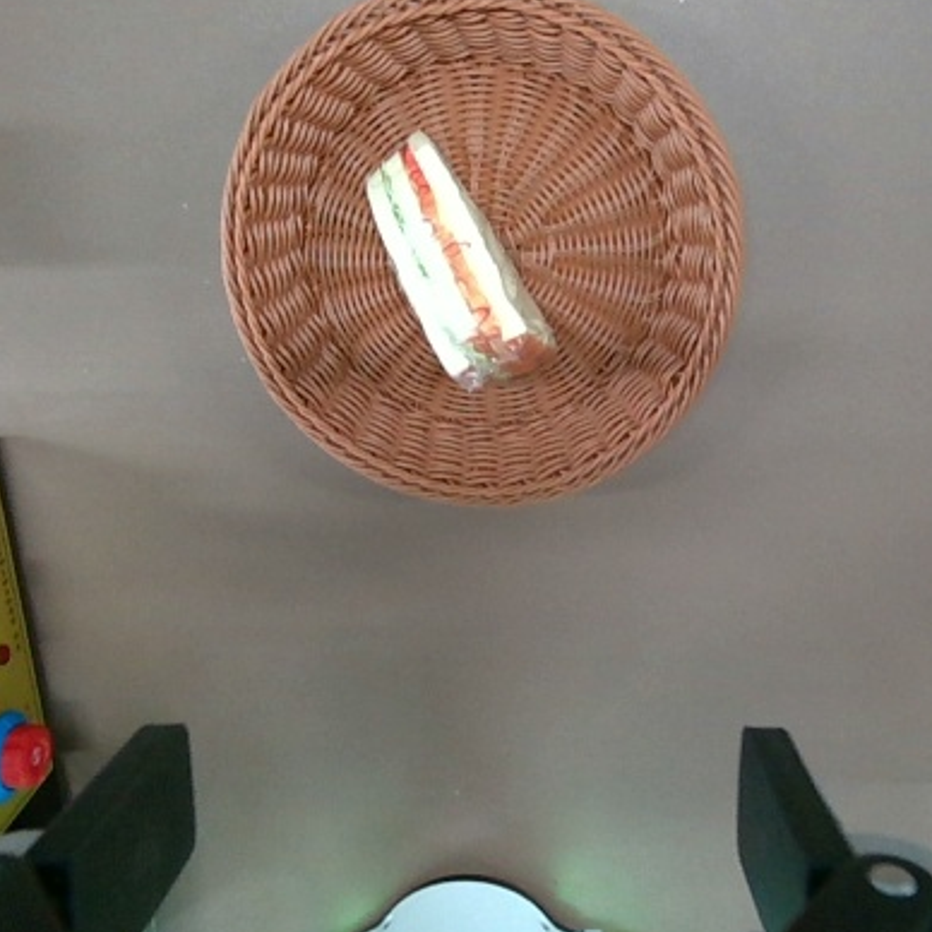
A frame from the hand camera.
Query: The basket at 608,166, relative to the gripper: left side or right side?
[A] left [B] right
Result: B
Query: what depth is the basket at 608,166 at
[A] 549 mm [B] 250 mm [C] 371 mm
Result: A
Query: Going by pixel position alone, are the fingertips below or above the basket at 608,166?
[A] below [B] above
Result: A
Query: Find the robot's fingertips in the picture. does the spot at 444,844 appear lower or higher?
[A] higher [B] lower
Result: B
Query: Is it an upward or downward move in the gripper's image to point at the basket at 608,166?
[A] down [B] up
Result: B
